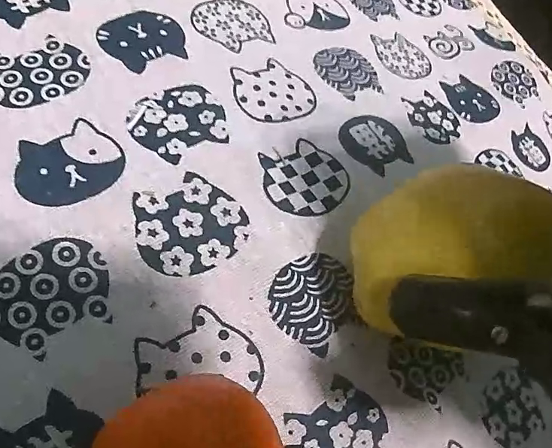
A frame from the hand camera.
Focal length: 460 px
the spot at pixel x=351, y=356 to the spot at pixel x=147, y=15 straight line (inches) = 6.7
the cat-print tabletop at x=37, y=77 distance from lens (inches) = 6.3
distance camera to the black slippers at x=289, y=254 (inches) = not in frame
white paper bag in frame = no
